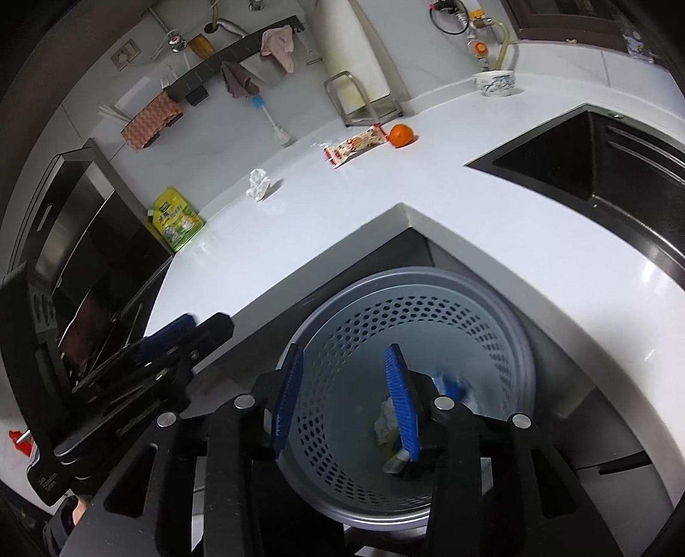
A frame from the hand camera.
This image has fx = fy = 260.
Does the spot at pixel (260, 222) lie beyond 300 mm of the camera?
yes
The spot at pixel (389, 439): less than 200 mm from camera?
no
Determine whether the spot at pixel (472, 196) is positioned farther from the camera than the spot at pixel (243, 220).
no
